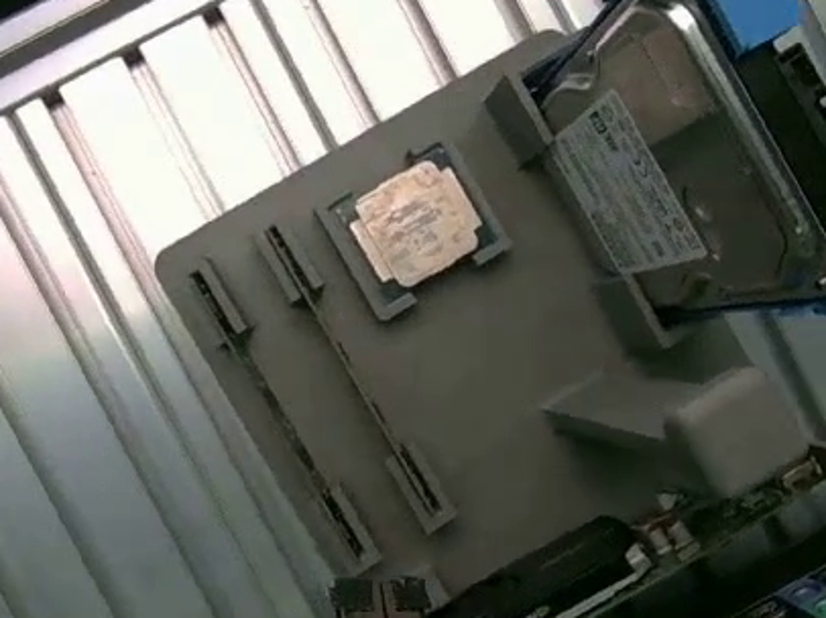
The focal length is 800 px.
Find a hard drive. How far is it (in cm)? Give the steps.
Pixel: (741, 204)
Edges: (616, 1), (782, 302)
Size in pixels = sqrt((782 - 616)^2 + (302 - 1)^2) = 344 px
True size ≈ 10.2 cm
Depth = focal length * true size / size in pixels = 800 * 10.2 / 344 = 23.7 cm
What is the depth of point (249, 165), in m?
0.352
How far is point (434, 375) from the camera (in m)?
0.348
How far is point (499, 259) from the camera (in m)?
0.348
